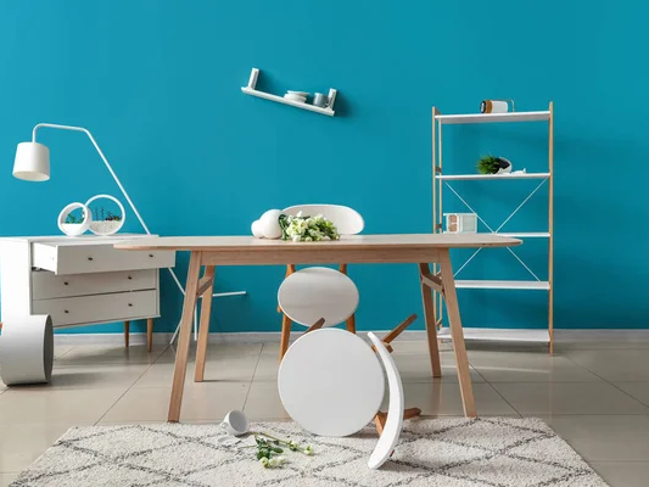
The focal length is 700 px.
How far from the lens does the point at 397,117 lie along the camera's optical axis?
397cm

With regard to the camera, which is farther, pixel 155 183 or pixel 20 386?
pixel 155 183

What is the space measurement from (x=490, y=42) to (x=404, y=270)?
1379 millimetres

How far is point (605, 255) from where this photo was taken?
155 inches

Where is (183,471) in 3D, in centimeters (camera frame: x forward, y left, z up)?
(188, 38, -62)

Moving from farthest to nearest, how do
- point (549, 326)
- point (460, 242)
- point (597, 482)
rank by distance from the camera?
point (549, 326) > point (460, 242) > point (597, 482)

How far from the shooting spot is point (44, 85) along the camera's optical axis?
3.92 meters

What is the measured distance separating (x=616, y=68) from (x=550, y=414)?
2.30 metres

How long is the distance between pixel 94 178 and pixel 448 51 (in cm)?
212

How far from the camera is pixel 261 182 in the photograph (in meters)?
3.98

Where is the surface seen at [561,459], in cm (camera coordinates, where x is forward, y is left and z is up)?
(194, -66, -60)

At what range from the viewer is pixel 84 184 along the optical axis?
3936 millimetres

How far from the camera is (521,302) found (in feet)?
13.1

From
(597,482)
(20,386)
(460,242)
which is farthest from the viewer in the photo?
(20,386)

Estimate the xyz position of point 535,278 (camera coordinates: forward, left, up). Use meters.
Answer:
(3.95, -1.19, -0.20)

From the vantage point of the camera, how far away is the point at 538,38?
3.92m

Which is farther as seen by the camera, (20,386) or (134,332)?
(134,332)

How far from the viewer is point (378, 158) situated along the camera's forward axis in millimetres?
3969

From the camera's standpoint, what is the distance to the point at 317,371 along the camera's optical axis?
2.14 metres

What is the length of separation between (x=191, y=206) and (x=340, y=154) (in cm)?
89

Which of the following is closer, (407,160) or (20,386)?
(20,386)

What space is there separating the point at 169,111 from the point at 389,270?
1.54 m

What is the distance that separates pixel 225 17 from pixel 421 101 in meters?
1.20
